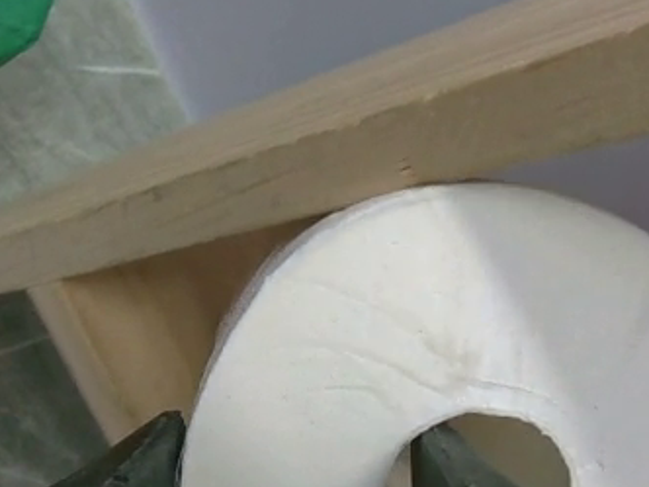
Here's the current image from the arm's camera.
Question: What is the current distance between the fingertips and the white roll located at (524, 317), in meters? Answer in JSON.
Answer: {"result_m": 0.049}

